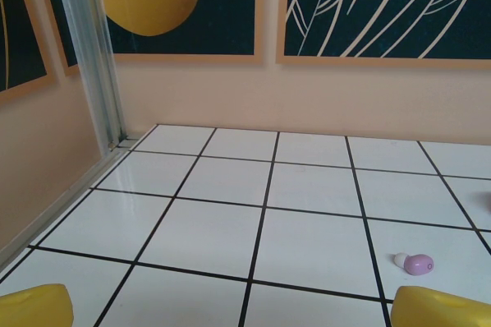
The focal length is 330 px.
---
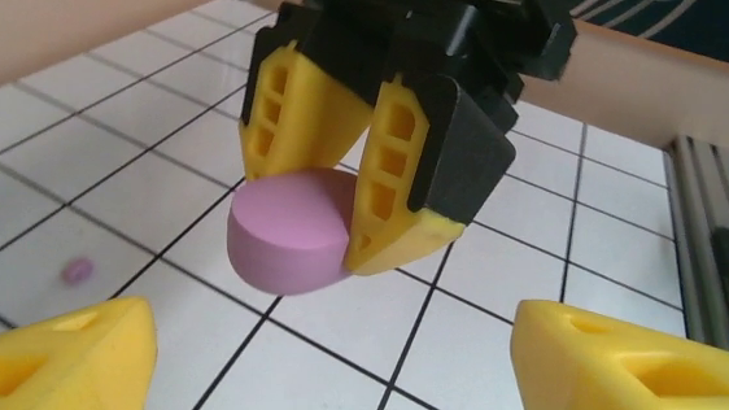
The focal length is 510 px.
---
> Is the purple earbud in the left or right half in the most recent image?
Left
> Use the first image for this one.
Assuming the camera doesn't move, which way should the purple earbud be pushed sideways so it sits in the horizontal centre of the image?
Left
